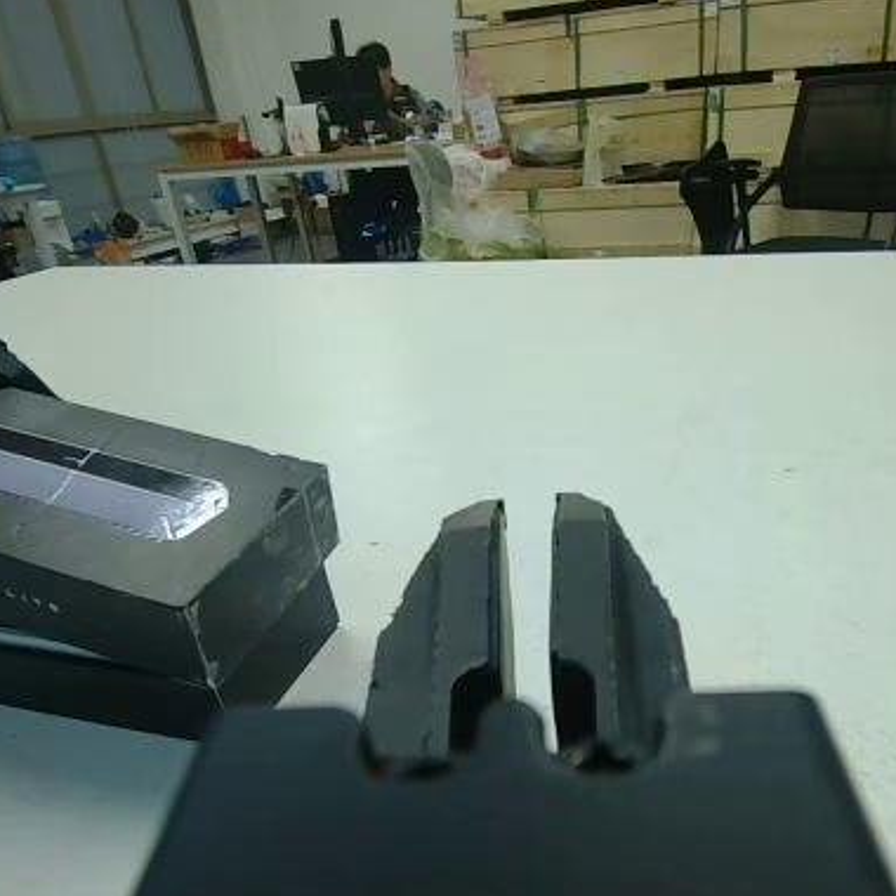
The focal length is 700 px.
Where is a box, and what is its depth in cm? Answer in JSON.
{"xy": [147, 545], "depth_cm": 14.7}
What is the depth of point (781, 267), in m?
0.54
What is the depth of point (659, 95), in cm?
260.0
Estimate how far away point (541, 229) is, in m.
2.63
